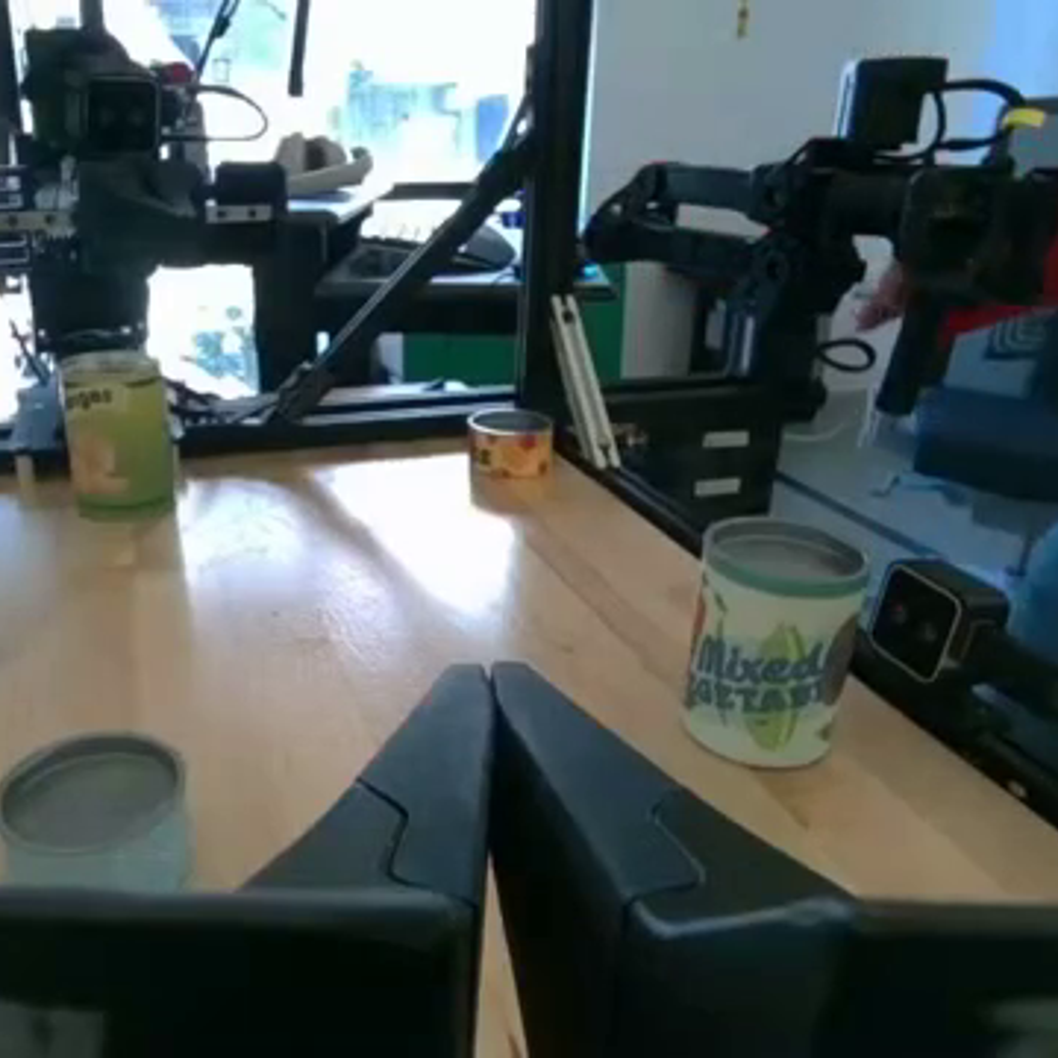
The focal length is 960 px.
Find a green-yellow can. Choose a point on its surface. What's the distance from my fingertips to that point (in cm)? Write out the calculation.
Where the fingertips would meet: pixel (481, 705), depth ≈ 11.0 cm
Green-yellow can: pixel (107, 383), depth ≈ 59.0 cm
Forward = object depth - fingertip depth = 59.0 - 11.0 = 48.0 cm
Right of the fingertips ≈ -18.7 cm
Down from the fingertips ≈ -11.5 cm
Straight-line distance = sqrt(forward^2 + right^2 + down^2) = sqrt(48.0^2 + (-18.7)^2 + (-11.5)^2) = 52.8 cm
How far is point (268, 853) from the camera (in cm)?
34.2
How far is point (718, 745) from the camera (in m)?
0.394
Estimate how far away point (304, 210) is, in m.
1.117
